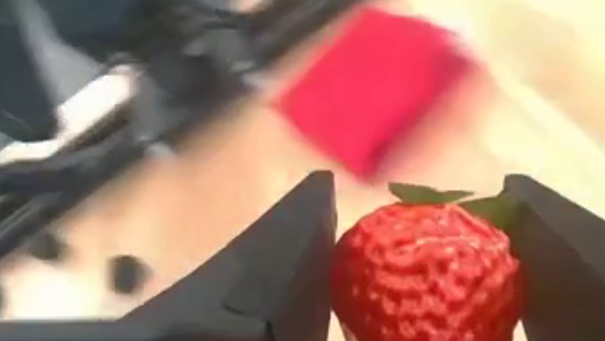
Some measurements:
(1) Is it the red strawberry seen at (429, 300) or the spot at pixel (580, 38) that's closer to the camera?
Solution: the red strawberry seen at (429, 300)
(2) quick q: the spot at pixel (431, 51) under 7.4 inches from the cam?
Solution: no
(3) nearer the camera? the spot at pixel (359, 34) or the spot at pixel (397, 237)
Solution: the spot at pixel (397, 237)
(4) i need the depth for the spot at pixel (160, 166)
Measure in inches.
Solution: approx. 21.1 inches
